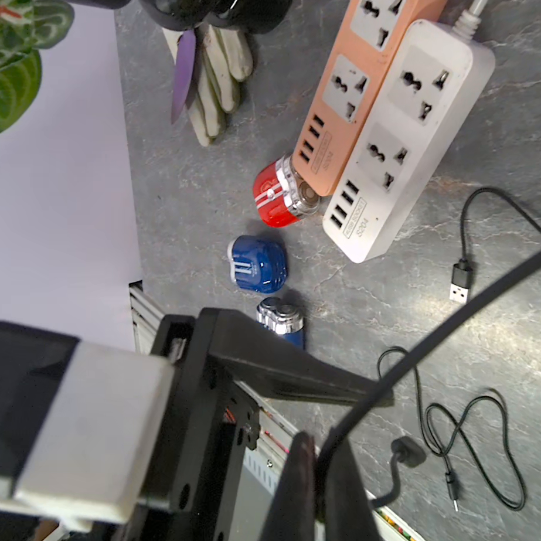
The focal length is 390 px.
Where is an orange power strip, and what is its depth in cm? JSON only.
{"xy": [370, 68], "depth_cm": 26.2}
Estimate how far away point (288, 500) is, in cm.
7.2
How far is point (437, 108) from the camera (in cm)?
23.4
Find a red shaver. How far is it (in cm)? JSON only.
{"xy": [279, 195], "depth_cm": 34.7}
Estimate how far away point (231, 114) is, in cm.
42.9
